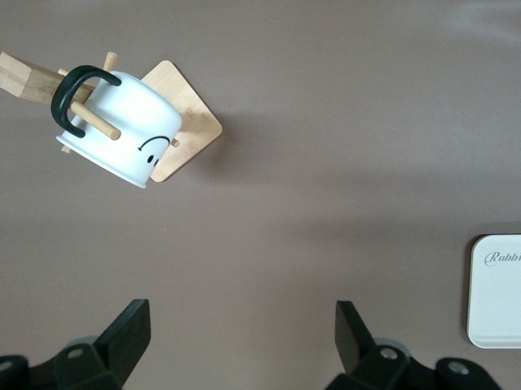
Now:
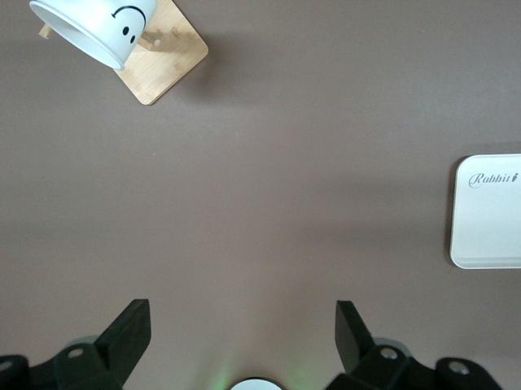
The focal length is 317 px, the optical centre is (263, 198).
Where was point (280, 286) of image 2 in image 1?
[292, 362]
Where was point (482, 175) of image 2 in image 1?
[498, 253]
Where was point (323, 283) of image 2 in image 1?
[337, 359]
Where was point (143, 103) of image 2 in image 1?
[156, 180]
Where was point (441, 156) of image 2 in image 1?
[456, 234]
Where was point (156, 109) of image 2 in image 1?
[168, 185]
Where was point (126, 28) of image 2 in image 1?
[151, 156]
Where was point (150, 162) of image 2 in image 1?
[161, 238]
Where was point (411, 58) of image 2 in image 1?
[425, 138]
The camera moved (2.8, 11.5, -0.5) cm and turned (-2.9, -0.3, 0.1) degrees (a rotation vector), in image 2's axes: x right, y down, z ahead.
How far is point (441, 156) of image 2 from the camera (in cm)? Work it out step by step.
Same point in image 1: (456, 234)
Lens distortion: small
Without the rotation = (456, 234) rotated by (2.9, 0.3, -0.1) degrees = (457, 218)
Shift in y = 218 − 156 = 62 px
Pixels from centre = 218 − 198 = 20 px
Depth = (focal length × move down − pixels from centre × move ahead) / shift = (317 × 11.5 − 20 × (-0.5)) / 62 = (3645.5 − (-10)) / 62 = 3655.5 / 62 = 59.0 cm
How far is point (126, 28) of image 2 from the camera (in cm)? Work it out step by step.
Same point in image 1: (151, 156)
Lens distortion: small
Without the rotation = (151, 156) rotated by (2.9, 0.3, -0.1) degrees = (152, 140)
Shift in y = 140 − 28 = 112 px
Pixels from centre = 140 − 198 = -58 px
Depth = (focal length × move down − pixels from centre × move ahead) / shift = (317 × 11.5 − (-58) × (-0.5)) / 112 = (3645.5 − 29) / 112 = 3616.5 / 112 = 32.3 cm
